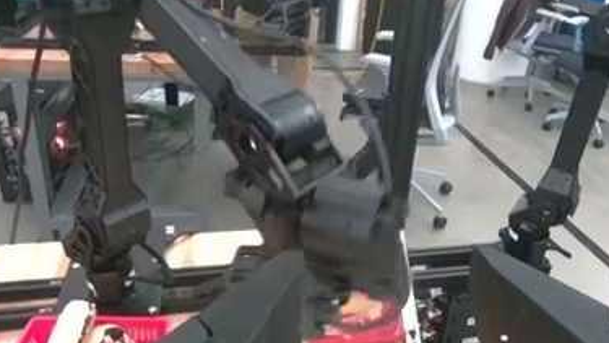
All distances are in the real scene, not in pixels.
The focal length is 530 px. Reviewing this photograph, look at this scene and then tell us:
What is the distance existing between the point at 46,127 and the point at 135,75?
0.600 m

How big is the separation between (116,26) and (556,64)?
14.736 ft

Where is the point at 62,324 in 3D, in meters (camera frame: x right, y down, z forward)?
(-0.252, 0.160, 0.567)

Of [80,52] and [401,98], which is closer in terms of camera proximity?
[80,52]

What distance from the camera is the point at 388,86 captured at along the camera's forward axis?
25.15 inches

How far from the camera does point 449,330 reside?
0.813 meters

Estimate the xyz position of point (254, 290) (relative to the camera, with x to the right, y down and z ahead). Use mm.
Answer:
(-8, 19, 84)

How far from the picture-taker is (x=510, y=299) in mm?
83

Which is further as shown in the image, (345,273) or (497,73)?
(497,73)

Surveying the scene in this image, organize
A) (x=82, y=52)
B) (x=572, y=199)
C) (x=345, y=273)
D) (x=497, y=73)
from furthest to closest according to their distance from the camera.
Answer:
(x=497, y=73) > (x=572, y=199) > (x=82, y=52) > (x=345, y=273)

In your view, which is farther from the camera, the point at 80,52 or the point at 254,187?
the point at 80,52

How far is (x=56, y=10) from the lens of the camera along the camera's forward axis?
20.02 inches

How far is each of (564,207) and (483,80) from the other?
176.11 inches

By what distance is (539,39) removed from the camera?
4504mm

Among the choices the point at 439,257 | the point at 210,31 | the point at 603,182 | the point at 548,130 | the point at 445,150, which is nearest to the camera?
the point at 210,31

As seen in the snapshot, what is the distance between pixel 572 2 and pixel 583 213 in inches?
105.24

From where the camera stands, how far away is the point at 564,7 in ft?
14.382

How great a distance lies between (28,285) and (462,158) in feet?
10.182

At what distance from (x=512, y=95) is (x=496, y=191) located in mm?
2150

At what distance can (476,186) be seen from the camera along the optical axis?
3.095 meters

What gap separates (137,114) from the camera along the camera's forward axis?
324.6 centimetres

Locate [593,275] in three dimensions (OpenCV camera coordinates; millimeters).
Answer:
(1321, 475, 2286)

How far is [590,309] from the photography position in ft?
0.239
